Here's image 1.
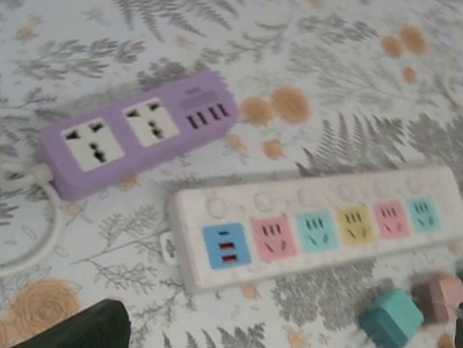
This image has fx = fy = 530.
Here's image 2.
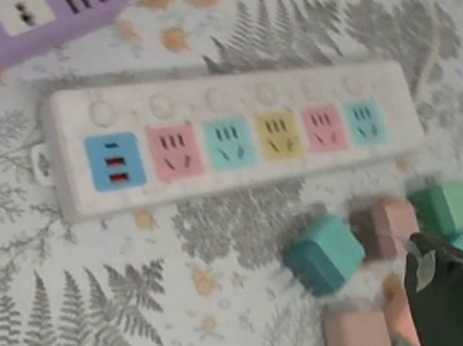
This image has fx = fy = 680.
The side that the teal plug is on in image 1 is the right.
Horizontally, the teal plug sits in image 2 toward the right.
